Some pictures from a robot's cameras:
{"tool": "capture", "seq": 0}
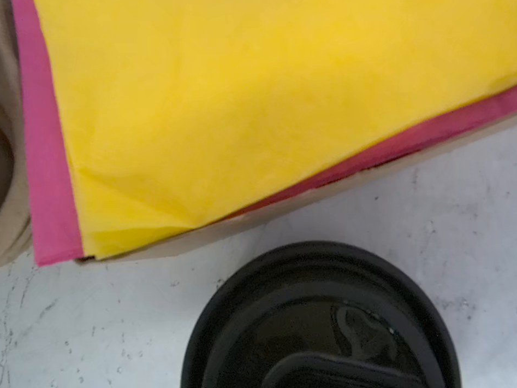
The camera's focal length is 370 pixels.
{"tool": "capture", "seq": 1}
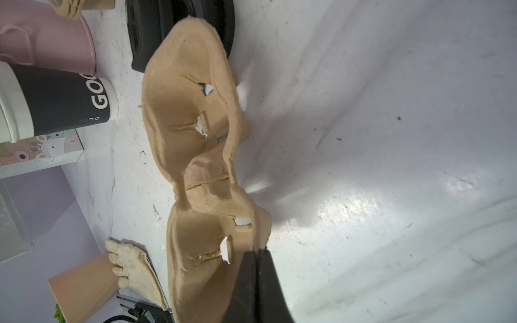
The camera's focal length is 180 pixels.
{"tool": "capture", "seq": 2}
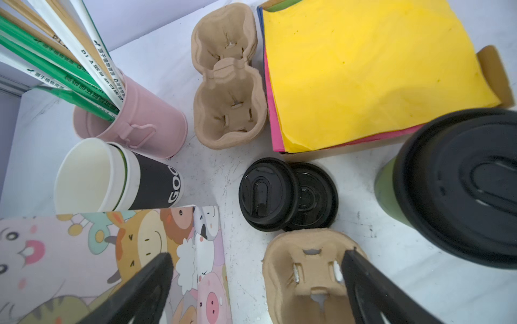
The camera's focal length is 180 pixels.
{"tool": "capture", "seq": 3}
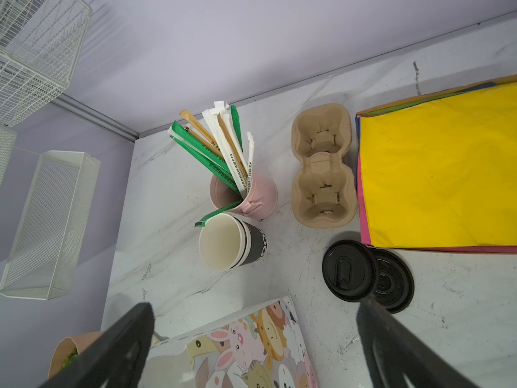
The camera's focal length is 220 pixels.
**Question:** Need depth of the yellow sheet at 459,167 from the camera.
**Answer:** 29.7 centimetres

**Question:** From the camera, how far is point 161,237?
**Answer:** 60.2 centimetres

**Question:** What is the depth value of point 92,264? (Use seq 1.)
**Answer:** 48.6 centimetres

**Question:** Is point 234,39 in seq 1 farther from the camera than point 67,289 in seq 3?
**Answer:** nope

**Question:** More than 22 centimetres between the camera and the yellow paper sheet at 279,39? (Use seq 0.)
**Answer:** nope

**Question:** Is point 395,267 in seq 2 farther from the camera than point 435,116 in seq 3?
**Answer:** nope

